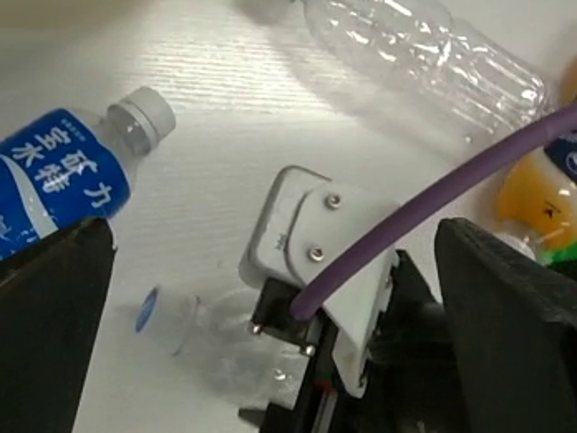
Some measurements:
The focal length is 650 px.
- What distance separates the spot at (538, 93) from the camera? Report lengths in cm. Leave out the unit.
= 45.2
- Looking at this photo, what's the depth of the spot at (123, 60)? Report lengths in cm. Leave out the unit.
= 36.7
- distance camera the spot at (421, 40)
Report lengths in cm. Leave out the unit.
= 42.4
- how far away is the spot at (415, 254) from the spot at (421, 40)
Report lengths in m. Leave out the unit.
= 0.143
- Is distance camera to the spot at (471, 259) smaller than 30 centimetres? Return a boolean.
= true
